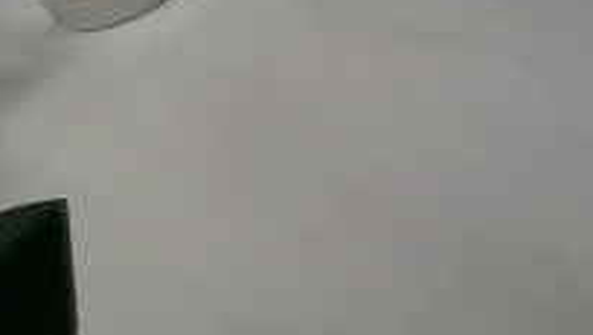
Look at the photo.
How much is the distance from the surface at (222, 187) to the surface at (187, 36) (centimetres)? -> Around 12.3 cm
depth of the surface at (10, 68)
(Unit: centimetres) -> Around 38.7 cm
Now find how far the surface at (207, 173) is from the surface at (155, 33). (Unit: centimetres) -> Around 13.0 cm
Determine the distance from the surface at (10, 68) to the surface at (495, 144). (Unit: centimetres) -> Around 29.9 cm
